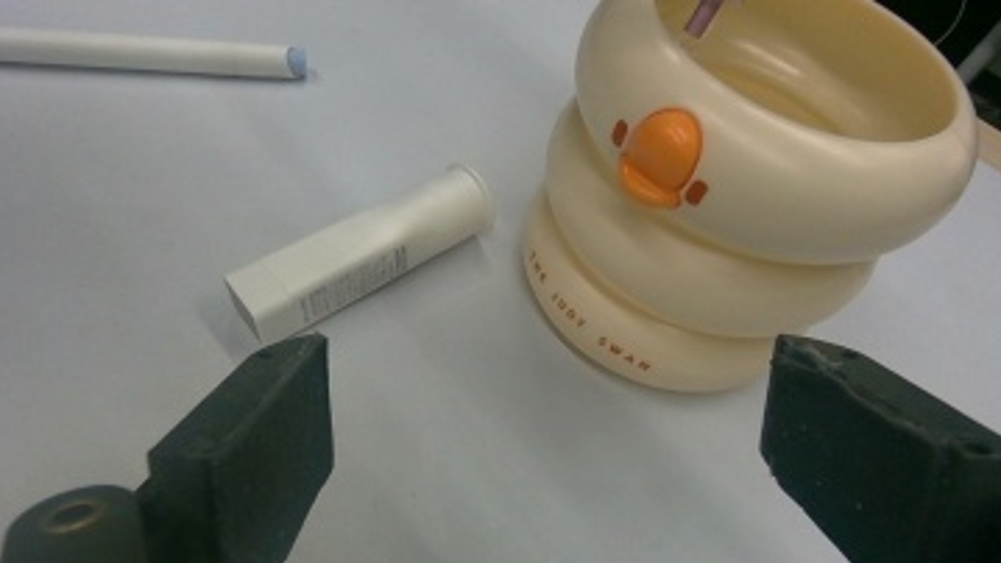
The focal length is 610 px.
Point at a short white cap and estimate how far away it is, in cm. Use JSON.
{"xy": [358, 260], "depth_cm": 18.3}
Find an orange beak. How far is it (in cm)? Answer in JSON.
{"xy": [662, 151], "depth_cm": 12.9}
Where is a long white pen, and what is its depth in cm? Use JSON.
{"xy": [98, 51], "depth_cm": 23.4}
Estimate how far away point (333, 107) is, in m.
0.251
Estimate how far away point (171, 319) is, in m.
0.184
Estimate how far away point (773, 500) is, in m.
0.186
